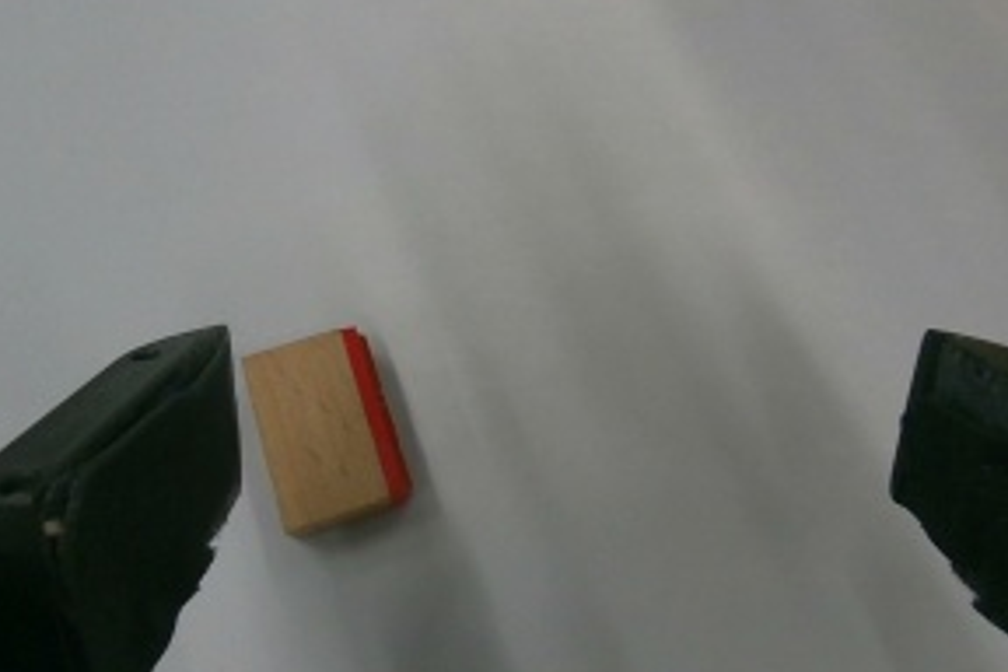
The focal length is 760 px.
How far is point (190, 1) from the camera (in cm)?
19.4
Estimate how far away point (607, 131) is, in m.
0.191
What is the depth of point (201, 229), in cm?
17.2
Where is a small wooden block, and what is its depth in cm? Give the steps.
Pixel: (320, 435)
Opposite edges: (299, 339), (353, 521)
Span in the image = √((353 − 299)² + (521 − 339)²) = 190 px
Real span ≈ 3.6 cm
Distance from the camera = focal length × real span ÷ span in the image = 760 × 3.6 ÷ 190 = 14.4 cm
